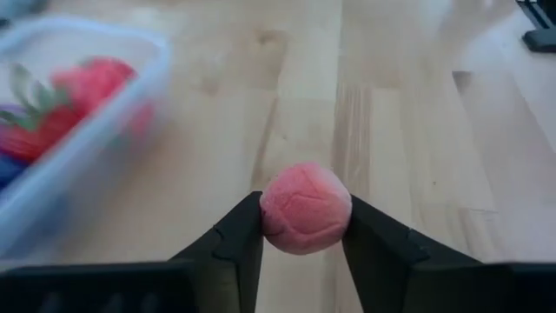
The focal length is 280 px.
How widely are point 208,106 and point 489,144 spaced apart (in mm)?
199

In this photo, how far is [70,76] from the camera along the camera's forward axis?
159mm

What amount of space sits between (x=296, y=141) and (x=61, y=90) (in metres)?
0.137

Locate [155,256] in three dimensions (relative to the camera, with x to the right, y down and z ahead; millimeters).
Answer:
(-64, 50, 144)

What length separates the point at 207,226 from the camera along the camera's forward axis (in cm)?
15.4

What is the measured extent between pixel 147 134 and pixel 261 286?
0.132 m

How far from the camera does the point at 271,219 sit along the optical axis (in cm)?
8.9

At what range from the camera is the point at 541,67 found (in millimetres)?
237

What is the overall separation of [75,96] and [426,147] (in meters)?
0.211

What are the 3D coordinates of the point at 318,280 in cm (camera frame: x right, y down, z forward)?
(1.8, 5.9, 13.5)

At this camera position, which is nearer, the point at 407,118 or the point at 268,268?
the point at 268,268

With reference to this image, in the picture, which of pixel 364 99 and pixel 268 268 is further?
pixel 364 99

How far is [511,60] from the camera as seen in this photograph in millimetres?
245

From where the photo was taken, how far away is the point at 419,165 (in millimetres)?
176

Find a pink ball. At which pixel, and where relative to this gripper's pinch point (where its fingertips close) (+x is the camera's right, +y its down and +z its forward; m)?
(306, 209), offset (-0.002, -0.004, -0.023)

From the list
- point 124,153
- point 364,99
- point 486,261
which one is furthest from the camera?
point 364,99

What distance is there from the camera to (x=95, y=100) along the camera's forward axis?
0.152 m

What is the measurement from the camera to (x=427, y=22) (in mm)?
289
